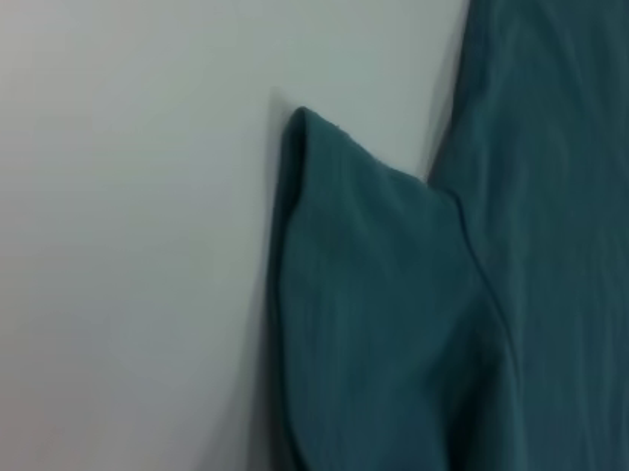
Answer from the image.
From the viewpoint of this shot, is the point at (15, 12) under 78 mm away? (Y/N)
N

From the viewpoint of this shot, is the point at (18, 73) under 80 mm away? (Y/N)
N

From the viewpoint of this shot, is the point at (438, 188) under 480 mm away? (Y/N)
Y

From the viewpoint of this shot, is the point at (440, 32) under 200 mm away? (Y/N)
N

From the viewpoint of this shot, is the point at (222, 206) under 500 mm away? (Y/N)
Y

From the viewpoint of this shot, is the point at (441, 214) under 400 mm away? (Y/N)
Y

